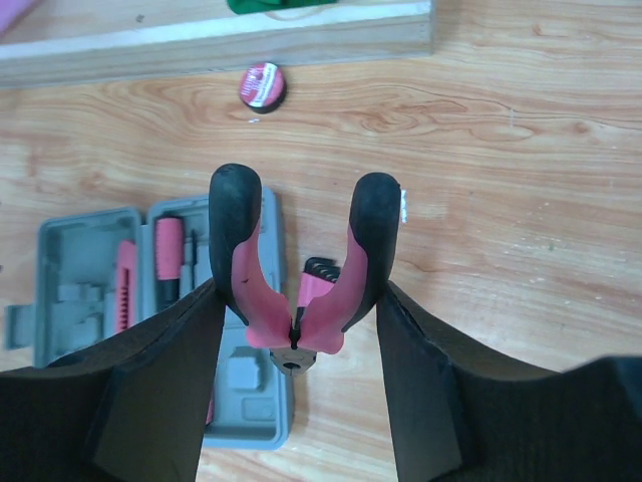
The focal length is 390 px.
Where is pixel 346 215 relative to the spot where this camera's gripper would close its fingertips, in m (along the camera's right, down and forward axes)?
(0.030, -0.038, 0.169)

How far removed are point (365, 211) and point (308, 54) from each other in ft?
0.89

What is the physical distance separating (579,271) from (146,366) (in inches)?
11.29

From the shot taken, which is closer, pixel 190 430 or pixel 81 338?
pixel 190 430

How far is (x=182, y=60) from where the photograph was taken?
0.36 meters

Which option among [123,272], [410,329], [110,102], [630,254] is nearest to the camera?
[410,329]

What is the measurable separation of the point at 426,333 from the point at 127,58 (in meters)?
0.38

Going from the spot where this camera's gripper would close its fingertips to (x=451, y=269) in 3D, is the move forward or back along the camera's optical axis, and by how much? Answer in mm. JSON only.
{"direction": "forward", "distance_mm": 141}

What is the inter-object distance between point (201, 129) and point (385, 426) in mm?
302

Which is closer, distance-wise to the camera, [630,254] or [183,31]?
[630,254]

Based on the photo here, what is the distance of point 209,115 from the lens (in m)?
0.37

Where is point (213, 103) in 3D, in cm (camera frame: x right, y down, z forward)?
(-9.9, -12.7, 36.7)

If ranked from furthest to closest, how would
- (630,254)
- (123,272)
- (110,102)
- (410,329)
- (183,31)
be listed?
(110,102), (123,272), (183,31), (630,254), (410,329)

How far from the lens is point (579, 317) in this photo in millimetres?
263

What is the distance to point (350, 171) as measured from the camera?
0.32 m

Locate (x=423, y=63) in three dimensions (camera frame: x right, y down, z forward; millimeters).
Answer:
(86, -142, 315)

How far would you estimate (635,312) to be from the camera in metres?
0.26

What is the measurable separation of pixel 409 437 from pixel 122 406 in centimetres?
6.3

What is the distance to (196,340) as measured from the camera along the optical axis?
0.10m

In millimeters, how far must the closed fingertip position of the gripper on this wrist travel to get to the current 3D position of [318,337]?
22

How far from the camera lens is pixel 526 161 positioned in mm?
285

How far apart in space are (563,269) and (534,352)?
0.201 ft

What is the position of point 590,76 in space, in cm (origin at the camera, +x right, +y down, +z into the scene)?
(19.7, -11.7, 27.9)

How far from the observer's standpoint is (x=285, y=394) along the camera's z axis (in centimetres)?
29.0

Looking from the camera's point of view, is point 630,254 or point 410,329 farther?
point 630,254

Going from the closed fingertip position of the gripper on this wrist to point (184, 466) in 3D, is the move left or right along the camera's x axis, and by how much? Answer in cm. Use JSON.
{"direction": "left", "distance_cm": 2.7}

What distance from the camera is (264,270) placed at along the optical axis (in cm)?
30.9
